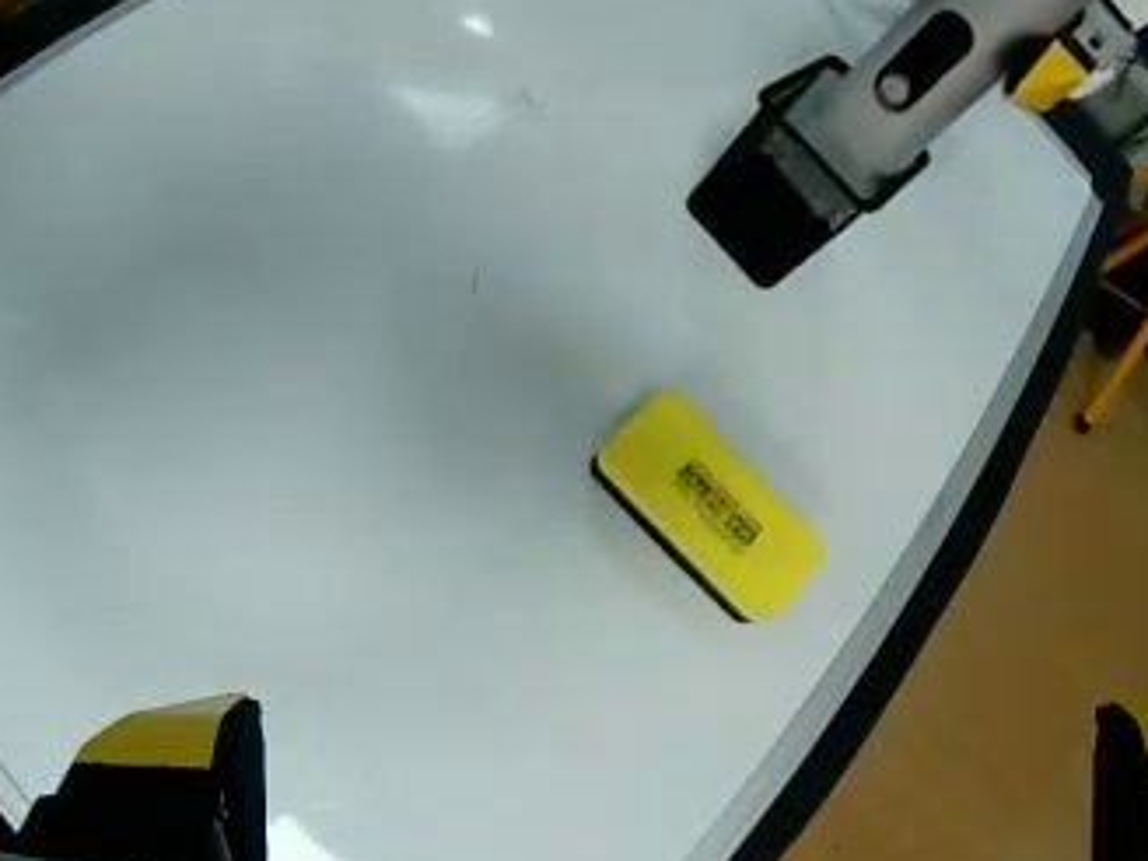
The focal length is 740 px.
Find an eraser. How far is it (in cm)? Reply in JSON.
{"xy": [715, 509], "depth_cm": 32.4}
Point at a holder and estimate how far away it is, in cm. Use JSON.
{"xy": [768, 201], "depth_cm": 37.0}
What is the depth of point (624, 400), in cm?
35.7
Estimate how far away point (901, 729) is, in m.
1.202
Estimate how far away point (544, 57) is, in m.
0.420
